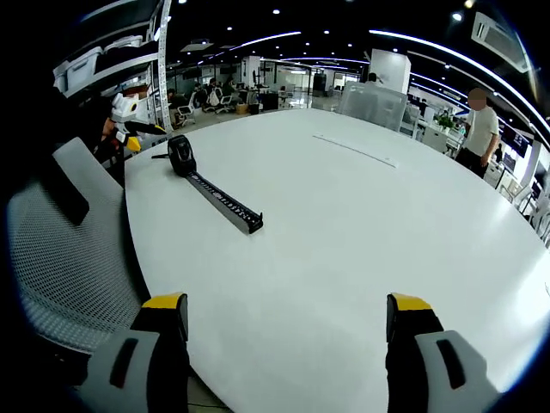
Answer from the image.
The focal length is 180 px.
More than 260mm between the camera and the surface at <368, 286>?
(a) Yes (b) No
b
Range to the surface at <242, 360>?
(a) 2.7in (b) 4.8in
b
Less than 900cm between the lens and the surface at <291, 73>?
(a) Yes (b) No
a
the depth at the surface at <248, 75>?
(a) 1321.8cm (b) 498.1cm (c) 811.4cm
b
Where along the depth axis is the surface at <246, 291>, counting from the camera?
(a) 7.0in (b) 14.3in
a
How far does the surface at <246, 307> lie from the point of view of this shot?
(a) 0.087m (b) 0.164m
b
